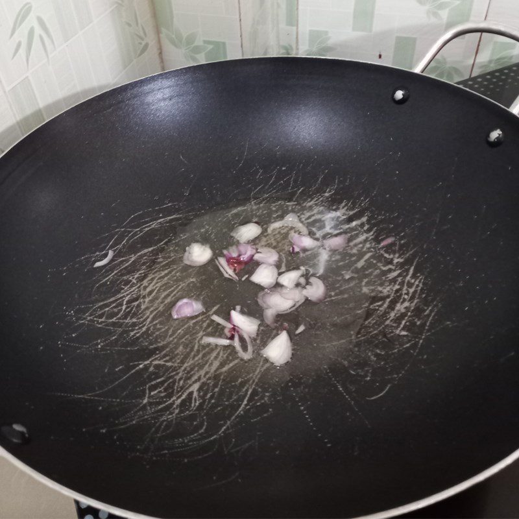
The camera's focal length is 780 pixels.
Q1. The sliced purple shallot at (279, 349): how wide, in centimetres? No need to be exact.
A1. 2 centimetres.

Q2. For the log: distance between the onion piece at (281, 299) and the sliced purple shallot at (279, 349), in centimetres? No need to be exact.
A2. 4 centimetres.

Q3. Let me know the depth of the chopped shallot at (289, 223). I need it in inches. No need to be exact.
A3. 21 inches.

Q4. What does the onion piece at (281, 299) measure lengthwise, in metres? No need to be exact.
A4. 0.03 metres.

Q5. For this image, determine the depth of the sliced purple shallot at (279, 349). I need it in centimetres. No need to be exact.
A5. 46 centimetres.

